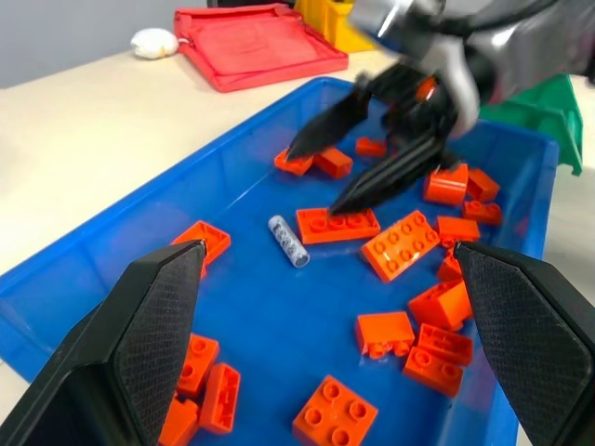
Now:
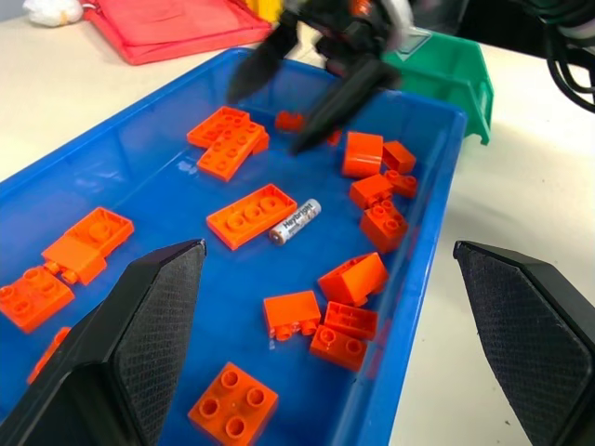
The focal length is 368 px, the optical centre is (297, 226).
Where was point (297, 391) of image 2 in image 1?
[391, 410]
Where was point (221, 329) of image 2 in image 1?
[315, 343]
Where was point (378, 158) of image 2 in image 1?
[463, 185]
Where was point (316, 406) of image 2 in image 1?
[412, 427]
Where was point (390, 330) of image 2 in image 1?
hidden
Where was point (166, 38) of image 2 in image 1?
[251, 68]
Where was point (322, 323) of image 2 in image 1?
[415, 345]
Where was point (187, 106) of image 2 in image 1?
[279, 131]
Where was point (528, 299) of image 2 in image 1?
on the gripper
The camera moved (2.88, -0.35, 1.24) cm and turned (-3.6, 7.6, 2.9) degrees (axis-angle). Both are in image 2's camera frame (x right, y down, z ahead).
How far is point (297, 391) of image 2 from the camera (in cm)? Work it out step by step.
In image 1: (391, 410)
Lens distortion: small
Without the rotation = (391, 410) rotated by (3.6, -7.6, -2.9) degrees = (347, 374)
Parallax in x = 347 - 297 = 50 px
Pixels from centre = 347 - 297 = 50 px
Depth = (focal length * move right - pixels from centre * move ahead) / parallax = (368 * 2.88 - 50 * 1.24) / 50 = (1059.84 - 62) / 50 = 997.84 / 50 = 20.0 cm
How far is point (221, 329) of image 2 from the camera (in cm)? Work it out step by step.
In image 1: (315, 343)
Lens distortion: small
Without the rotation = (315, 343) rotated by (3.6, -7.6, -2.9) degrees = (271, 318)
Parallax in x = 271 - 221 = 50 px
Pixels from centre = 271 - 297 = -26 px
Depth = (focal length * move right - pixels from centre * move ahead) / parallax = (368 * 2.88 - (-26) * 1.24) / 50 = (1059.84 - (-32.24)) / 50 = 1092.08 / 50 = 21.8 cm
